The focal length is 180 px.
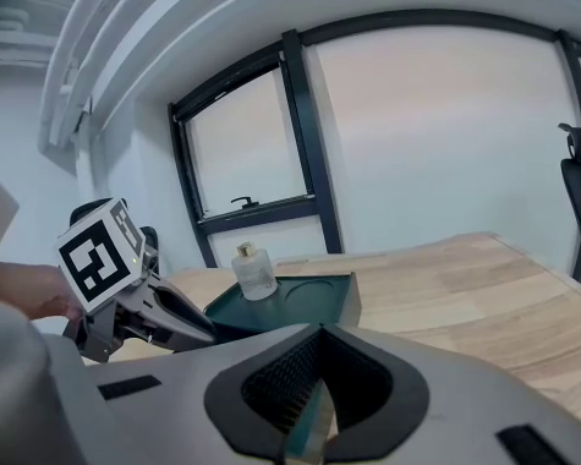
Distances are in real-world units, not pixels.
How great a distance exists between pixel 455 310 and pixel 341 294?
19.5 cm

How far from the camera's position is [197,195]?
3.784 feet

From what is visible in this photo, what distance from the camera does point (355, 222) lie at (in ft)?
2.837

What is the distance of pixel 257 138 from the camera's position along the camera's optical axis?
0.922 metres

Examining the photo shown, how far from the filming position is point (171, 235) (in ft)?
3.428

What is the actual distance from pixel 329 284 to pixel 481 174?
91.2 centimetres

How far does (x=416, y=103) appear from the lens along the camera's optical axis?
1.952 feet

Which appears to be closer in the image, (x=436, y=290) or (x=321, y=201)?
(x=436, y=290)

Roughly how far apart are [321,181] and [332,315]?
2.183 ft

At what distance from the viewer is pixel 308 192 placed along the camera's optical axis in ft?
2.822

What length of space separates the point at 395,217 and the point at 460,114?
0.586 meters

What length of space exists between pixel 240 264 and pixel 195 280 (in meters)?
0.503

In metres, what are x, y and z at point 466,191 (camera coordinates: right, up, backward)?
(0.803, 0.193, -0.606)

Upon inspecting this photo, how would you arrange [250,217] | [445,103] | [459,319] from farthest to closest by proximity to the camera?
1. [250,217]
2. [445,103]
3. [459,319]

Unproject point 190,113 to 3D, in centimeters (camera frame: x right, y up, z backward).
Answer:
(-65.0, 72.4, -99.9)

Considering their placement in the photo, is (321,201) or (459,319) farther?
(321,201)

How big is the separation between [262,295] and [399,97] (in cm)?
93.3

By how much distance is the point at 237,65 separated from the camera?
2.615ft

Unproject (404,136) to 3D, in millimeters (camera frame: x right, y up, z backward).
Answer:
(490, 434, -663)

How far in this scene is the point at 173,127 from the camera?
3.374ft

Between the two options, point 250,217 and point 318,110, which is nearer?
point 318,110

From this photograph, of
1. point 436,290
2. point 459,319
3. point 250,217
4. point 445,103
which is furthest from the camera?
point 250,217

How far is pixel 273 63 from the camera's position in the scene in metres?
0.722
